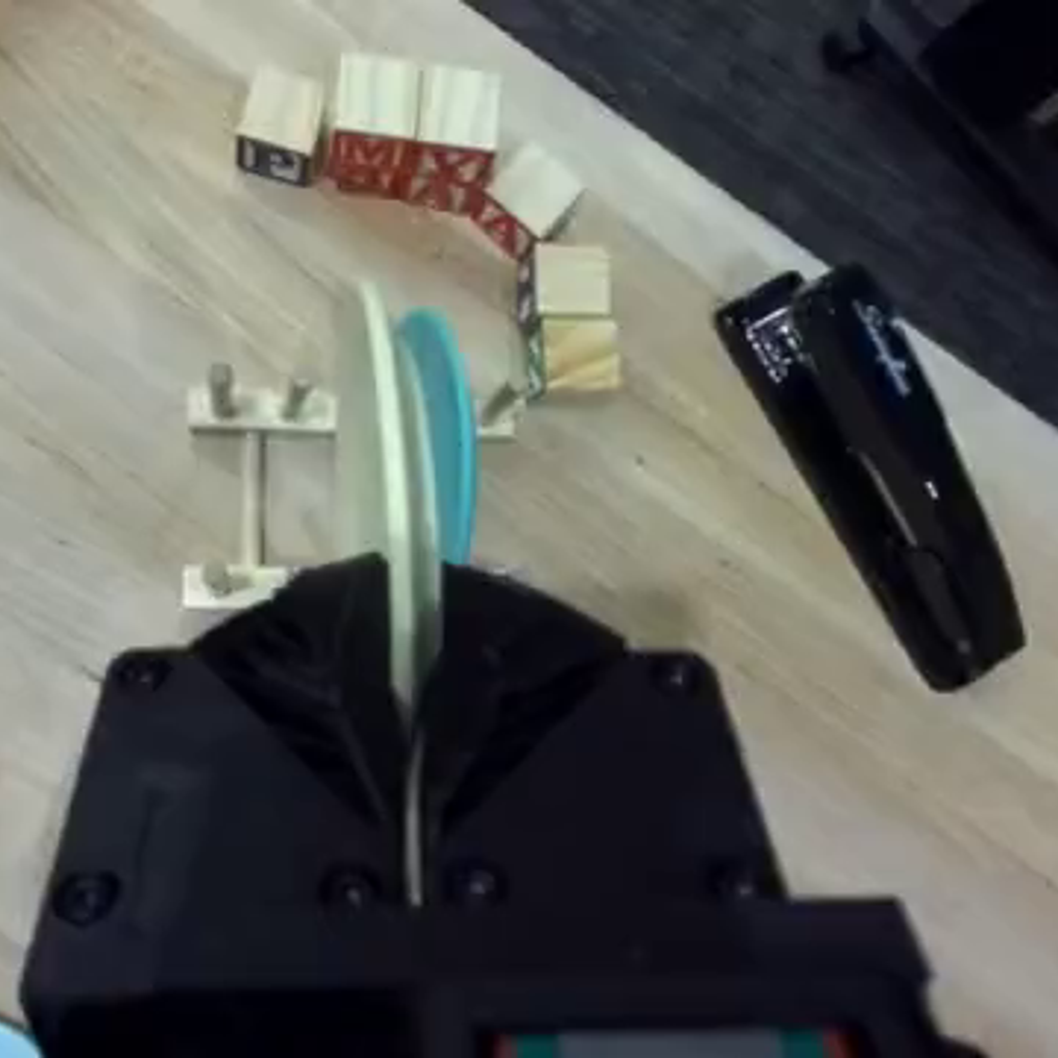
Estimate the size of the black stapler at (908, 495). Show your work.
True span ≈ 17.5 cm
Edges: (780, 278), (1005, 657)
Span in pixels = √((1005 − 780)² + (657 − 278)²) = 441 px
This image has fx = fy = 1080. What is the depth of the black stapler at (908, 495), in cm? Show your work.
Depth = focal length × true span / span in pixels = 1080 × 17.5 / 441 = 42.9 cm
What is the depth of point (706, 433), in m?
0.449
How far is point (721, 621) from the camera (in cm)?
43.9
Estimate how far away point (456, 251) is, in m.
0.444
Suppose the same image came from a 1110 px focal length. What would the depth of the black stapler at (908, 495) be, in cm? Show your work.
Depth = focal length × true span / span in pixels = 1110 × 17.5 / 441 = 44.0 cm
